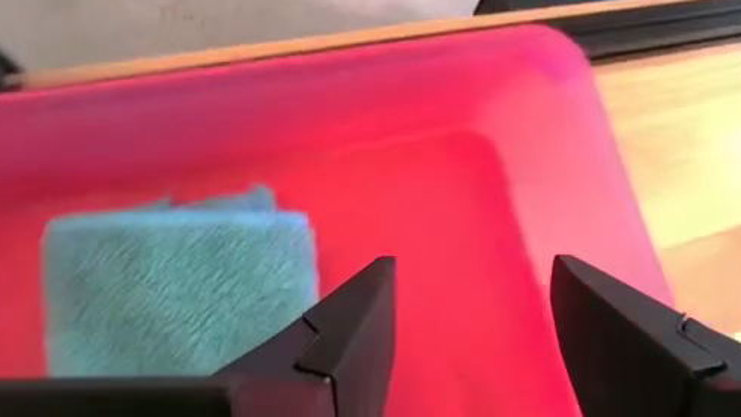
how far from the teal cloth at (184,282) are the gripper tips right now
About 10.6 cm.

